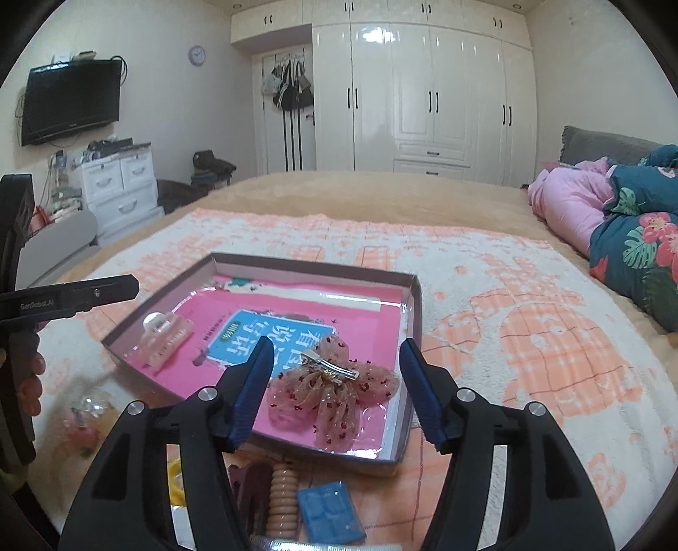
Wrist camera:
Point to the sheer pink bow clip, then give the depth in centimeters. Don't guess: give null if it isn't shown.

(334, 396), 17.6 centimetres

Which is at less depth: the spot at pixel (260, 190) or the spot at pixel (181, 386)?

the spot at pixel (181, 386)

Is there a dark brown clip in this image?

yes

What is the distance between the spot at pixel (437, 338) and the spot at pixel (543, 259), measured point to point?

around 38.8 centimetres

